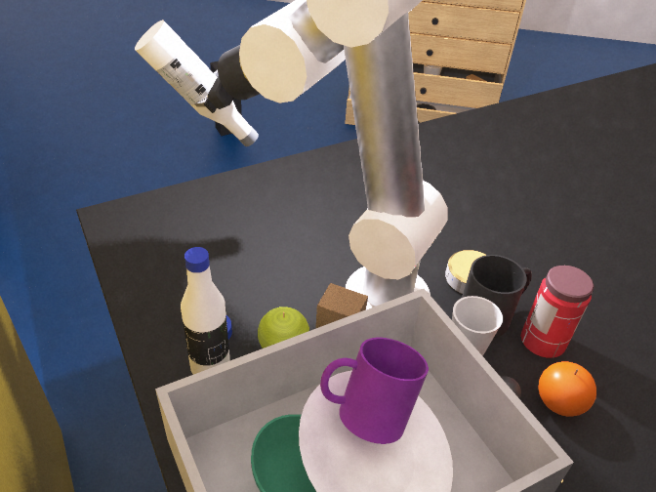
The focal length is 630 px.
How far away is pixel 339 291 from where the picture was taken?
37.26 inches

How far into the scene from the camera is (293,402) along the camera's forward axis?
0.897 metres

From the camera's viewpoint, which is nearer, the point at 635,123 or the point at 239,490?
the point at 239,490

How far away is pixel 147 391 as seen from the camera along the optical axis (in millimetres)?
899

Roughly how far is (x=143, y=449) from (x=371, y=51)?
1.235 metres

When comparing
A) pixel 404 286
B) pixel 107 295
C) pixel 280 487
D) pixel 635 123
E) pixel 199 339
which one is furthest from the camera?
pixel 635 123

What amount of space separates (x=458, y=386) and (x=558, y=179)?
0.635 m

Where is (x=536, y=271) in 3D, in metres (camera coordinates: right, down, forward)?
(0.368, 0.046, 1.125)

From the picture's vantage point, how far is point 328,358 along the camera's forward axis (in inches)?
35.06

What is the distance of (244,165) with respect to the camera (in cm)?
248.0

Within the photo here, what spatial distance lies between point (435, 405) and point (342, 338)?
0.565ft

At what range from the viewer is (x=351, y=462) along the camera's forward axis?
77.3 centimetres

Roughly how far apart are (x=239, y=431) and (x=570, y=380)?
0.460 meters

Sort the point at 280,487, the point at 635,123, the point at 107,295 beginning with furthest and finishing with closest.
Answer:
1. the point at 635,123
2. the point at 107,295
3. the point at 280,487

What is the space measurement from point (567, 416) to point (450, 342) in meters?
0.211

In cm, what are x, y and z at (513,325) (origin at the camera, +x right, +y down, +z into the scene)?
(30.2, 12.9, 103.0)

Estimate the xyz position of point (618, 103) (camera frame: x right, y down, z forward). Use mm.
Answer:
(716, -351, 1576)

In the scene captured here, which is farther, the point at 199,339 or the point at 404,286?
the point at 404,286

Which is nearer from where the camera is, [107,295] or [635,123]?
[107,295]

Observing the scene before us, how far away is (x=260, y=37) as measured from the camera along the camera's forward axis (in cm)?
79.3

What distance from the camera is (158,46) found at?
89.1cm

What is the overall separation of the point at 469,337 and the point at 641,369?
0.295 meters

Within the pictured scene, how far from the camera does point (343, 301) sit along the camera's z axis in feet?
3.059
